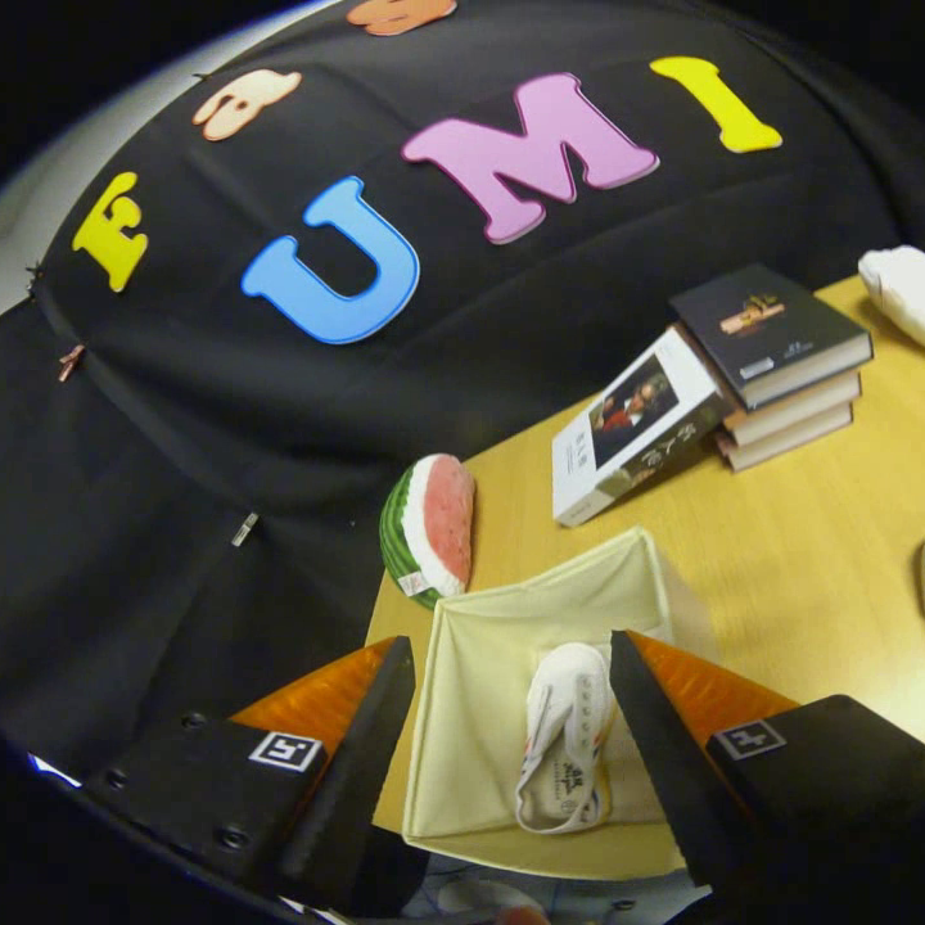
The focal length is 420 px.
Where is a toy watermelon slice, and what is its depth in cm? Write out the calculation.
Pixel: (433, 492)
Edges: (380, 527), (470, 532)
Apparent span = √((470 − 380)² + (532 − 527)²) = 90 px
Actual span ≈ 13.3 cm
Depth = focal length × actual span ÷ apparent span = 420 × 13.3 ÷ 90 = 62.1 cm
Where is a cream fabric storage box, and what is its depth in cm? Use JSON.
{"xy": [617, 589], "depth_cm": 28.6}
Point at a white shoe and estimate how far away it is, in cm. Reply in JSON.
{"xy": [571, 695], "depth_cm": 32.8}
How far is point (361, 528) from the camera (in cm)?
100.8
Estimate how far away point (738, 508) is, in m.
0.408
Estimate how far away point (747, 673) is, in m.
0.290
